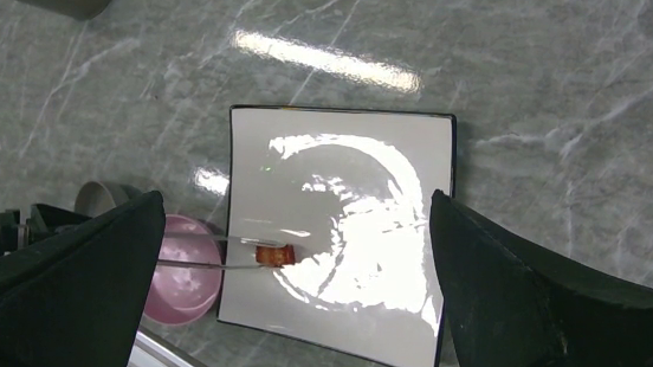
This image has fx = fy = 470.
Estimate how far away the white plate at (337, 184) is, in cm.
42.2
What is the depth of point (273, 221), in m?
0.445
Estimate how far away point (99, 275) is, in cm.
10.5
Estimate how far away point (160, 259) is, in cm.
50.0
